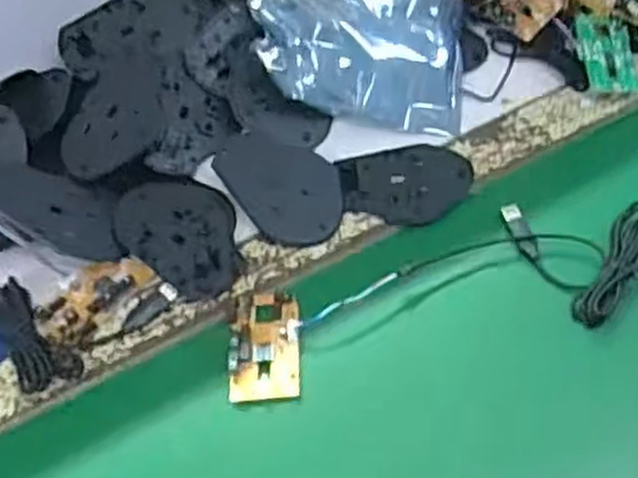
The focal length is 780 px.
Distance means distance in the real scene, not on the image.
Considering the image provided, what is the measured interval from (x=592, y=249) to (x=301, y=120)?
26.2cm

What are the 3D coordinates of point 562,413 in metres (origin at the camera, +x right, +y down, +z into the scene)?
(0.154, 0.110, 0.474)

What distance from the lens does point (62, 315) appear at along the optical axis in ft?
1.88

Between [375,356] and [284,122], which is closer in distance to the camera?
[375,356]

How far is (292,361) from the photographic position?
1.736 feet

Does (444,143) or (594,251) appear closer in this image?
(594,251)

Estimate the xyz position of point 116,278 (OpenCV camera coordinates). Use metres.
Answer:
(-0.141, 0.029, 0.586)

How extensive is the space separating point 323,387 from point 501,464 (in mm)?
127

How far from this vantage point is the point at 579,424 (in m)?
0.47

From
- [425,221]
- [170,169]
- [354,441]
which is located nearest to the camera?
[354,441]

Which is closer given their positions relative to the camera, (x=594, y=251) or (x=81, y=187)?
(x=594, y=251)

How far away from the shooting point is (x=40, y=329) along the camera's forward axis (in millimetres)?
570

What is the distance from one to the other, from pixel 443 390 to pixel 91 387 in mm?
234

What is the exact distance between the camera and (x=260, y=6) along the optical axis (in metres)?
0.67

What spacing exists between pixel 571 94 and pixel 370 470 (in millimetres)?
362

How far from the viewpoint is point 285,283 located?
56.9 cm

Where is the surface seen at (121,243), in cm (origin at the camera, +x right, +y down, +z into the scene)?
(-14.0, 0.4, 59.9)

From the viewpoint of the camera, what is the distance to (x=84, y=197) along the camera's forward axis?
2.050 ft

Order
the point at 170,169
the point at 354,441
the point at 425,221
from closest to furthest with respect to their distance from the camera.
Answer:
1. the point at 354,441
2. the point at 425,221
3. the point at 170,169

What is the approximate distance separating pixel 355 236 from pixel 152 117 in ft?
0.62

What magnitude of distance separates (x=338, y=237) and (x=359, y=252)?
0.065 feet

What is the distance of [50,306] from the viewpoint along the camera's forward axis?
578mm

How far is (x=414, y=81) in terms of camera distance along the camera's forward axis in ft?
2.13
